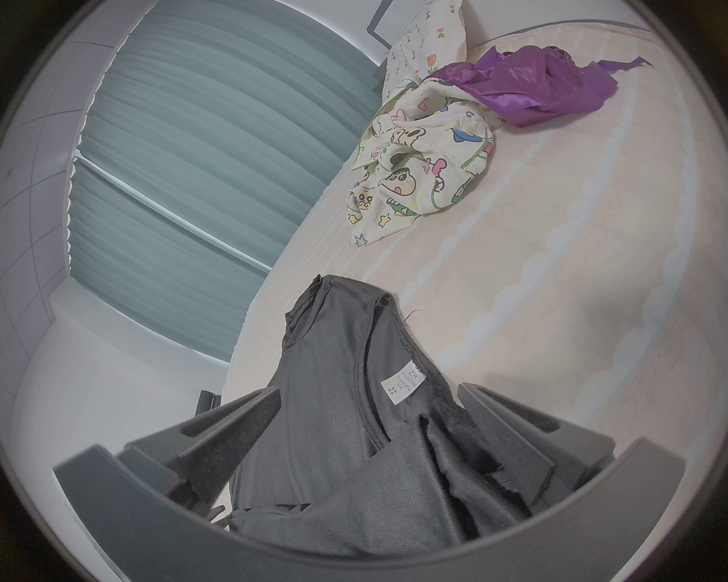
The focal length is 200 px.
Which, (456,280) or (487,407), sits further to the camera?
(456,280)

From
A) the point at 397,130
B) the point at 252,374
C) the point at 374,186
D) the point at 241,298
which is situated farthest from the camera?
the point at 241,298

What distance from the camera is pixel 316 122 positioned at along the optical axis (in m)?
1.080

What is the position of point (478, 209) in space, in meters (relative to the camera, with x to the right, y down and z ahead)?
(0.109, -0.077, 0.162)

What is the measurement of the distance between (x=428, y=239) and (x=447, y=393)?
5.89 inches

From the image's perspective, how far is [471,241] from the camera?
0.511 feet

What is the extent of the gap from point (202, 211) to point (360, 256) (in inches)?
64.30

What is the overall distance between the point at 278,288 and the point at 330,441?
656 millimetres

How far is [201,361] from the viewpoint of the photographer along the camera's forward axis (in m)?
1.888

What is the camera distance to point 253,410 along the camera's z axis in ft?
0.224

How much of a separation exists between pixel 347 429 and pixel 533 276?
0.196 metres

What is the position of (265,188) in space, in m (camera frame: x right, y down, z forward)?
(-0.724, -0.754, 1.255)

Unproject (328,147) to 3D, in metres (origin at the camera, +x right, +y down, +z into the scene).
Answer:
(-0.251, -1.029, 1.209)

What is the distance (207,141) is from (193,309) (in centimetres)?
155.9

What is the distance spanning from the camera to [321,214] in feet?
2.475

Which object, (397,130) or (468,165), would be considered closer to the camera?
(468,165)

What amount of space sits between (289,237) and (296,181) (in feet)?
1.484

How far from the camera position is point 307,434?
199 millimetres

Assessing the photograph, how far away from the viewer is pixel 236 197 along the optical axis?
1.225 m

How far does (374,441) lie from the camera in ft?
0.438

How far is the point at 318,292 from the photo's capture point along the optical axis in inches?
13.87

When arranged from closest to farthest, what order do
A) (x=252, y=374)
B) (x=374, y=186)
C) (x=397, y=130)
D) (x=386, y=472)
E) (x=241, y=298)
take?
(x=386, y=472)
(x=397, y=130)
(x=374, y=186)
(x=252, y=374)
(x=241, y=298)

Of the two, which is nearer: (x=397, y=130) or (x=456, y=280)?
(x=456, y=280)
